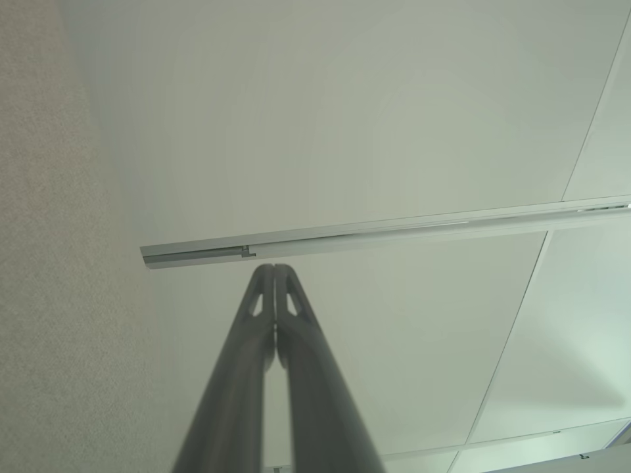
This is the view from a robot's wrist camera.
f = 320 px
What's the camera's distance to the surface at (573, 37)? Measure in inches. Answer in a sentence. The camera is separated from the surface at (573, 37) by 27.9 inches.
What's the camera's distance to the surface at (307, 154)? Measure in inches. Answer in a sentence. The camera is separated from the surface at (307, 154) by 27.5 inches.
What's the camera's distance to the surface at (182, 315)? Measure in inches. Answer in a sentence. The camera is separated from the surface at (182, 315) by 32.2 inches.
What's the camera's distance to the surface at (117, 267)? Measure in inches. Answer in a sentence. The camera is separated from the surface at (117, 267) by 12.6 inches.
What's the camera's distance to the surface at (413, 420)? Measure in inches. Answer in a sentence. The camera is separated from the surface at (413, 420) by 48.8 inches.
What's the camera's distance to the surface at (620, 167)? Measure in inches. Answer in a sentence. The camera is separated from the surface at (620, 167) by 35.2 inches.
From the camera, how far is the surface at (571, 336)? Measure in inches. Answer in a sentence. The surface at (571, 336) sits 43.2 inches from the camera.
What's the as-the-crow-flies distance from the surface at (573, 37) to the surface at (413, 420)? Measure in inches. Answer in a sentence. In the real scene, the surface at (573, 37) and the surface at (413, 420) are separated by 49.2 inches, point to point.
